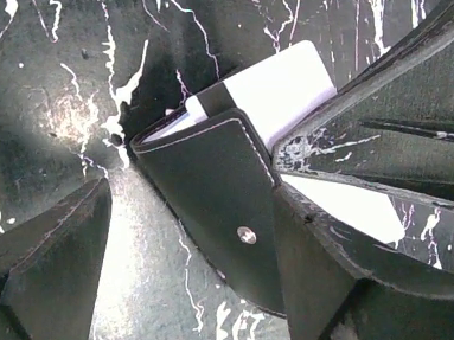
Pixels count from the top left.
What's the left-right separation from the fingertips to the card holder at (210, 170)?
Right 0.8 cm.
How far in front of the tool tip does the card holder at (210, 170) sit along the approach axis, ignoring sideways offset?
2.8 cm.
